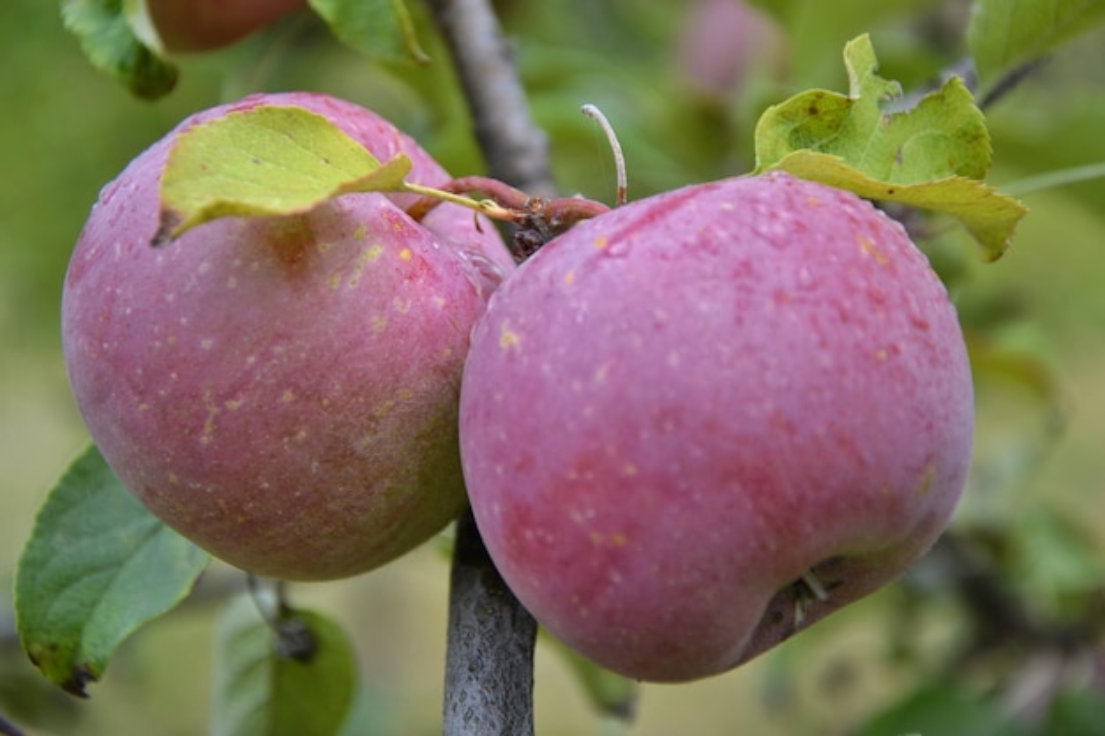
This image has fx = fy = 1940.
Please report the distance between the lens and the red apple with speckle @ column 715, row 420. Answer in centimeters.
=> 26.9 centimeters
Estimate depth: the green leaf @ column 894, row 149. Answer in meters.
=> 0.313 meters
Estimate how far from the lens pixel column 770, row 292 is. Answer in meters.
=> 0.275 meters
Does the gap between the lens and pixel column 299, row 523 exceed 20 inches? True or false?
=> false
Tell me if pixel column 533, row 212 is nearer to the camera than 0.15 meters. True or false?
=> false
